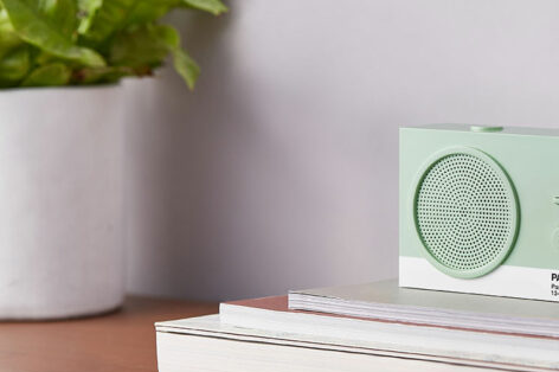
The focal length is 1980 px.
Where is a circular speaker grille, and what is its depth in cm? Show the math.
Position in the image: (466, 212)
Edge pixels: (457, 148), (474, 276)
Span in pixels = sqrt((474 - 457)^2 + (276 - 148)^2) = 129 px
Physical span: about 6.6 cm
Distance from the camera = focal length * physical span / span in pixels = 1980 * 6.6 / 129 = 101.3 cm
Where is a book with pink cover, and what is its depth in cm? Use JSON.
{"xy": [513, 344], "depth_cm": 93.5}
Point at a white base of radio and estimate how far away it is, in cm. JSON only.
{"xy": [548, 286], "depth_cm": 98.8}
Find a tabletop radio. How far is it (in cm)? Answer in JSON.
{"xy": [544, 209], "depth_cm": 98.9}
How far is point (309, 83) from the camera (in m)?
1.306
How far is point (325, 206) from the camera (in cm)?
130.4
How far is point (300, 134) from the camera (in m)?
1.314
